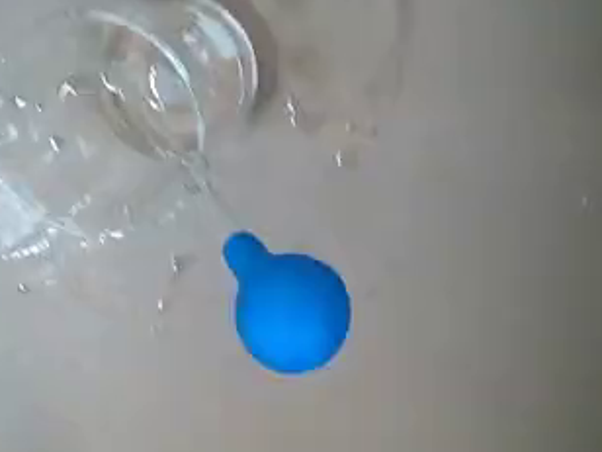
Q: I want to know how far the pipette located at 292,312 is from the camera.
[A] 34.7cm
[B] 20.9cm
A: [B]
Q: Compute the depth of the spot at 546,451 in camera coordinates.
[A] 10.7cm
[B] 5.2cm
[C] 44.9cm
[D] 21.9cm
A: [C]
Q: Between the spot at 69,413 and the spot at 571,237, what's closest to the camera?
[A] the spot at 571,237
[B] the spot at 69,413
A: [A]
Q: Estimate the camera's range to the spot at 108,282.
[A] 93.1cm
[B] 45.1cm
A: [B]
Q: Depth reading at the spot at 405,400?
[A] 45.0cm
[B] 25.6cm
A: [A]
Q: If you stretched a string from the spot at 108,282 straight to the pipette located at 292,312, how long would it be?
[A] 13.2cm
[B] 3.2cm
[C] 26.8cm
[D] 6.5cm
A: [C]
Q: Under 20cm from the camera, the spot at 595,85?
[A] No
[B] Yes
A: [A]
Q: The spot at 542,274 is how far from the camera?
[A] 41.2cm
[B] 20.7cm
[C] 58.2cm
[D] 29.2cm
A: [A]
